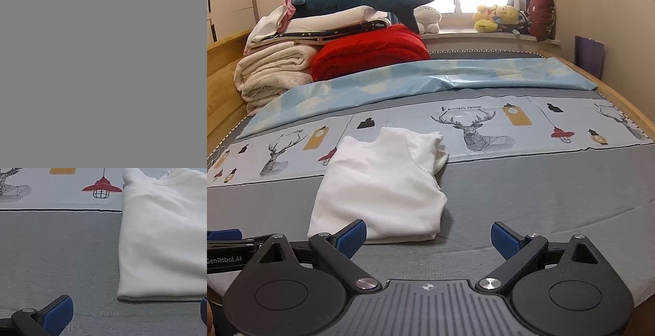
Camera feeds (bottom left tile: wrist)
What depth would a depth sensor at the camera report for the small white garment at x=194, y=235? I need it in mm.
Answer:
Roughly 308 millimeters from the viewpoint.
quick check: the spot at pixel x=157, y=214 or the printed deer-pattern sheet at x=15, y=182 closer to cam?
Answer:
The spot at pixel x=157, y=214 is nearer the lens.
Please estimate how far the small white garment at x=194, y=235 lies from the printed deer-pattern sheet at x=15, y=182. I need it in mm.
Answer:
401 millimeters or so.
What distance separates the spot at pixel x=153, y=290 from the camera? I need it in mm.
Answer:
The spot at pixel x=153, y=290 sits about 281 millimeters away.
